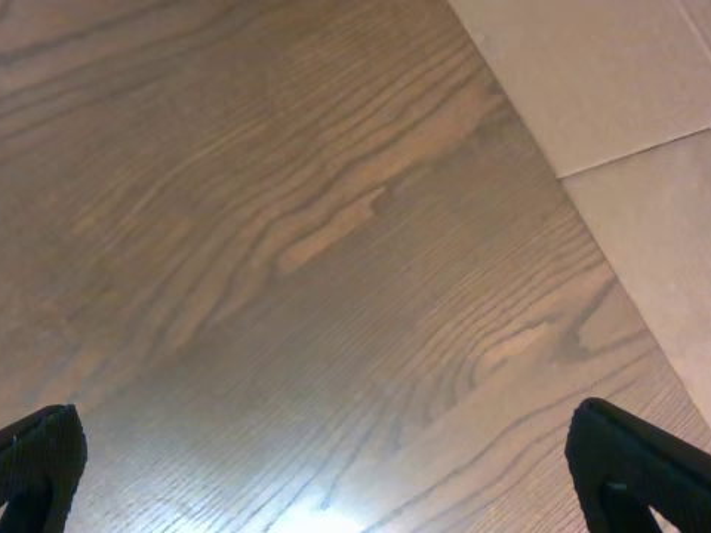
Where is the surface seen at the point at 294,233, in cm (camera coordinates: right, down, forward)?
(-5.3, -2.8, 40.4)

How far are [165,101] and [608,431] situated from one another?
1.279 ft

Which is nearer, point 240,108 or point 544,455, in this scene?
point 240,108

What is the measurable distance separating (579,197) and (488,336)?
6.28 inches

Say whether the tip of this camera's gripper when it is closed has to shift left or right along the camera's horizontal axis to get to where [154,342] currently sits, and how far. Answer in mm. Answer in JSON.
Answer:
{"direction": "left", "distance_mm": 150}

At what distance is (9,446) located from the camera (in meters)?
0.068

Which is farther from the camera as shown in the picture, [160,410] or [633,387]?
[633,387]

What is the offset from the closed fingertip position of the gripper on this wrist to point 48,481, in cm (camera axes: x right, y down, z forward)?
(-4.4, 0.2, -1.7)

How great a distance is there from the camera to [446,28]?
455 mm

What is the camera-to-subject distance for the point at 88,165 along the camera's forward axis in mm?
360

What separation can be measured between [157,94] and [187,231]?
11.6 cm

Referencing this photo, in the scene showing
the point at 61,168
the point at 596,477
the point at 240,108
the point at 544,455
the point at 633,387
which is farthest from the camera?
the point at 633,387

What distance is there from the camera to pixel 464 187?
0.451 metres

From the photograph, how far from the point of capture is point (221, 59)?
1.293 ft

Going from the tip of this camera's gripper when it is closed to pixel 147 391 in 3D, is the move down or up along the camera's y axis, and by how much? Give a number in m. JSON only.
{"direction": "down", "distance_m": 0.064}

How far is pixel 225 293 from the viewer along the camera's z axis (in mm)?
385

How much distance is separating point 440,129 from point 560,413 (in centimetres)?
28.7

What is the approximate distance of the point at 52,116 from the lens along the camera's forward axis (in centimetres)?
35.5

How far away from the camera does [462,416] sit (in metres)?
0.438

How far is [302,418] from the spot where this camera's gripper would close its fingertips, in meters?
0.319

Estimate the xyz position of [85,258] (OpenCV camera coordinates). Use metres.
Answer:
(-0.210, -0.006, 0.356)

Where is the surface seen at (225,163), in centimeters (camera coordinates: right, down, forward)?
(-10.8, -8.5, 39.1)

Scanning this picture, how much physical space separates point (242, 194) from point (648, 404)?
0.438 metres

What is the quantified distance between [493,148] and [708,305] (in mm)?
221

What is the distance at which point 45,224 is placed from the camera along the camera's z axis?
0.349 metres

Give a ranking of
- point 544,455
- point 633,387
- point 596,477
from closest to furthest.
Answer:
1. point 596,477
2. point 544,455
3. point 633,387

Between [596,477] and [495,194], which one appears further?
[495,194]
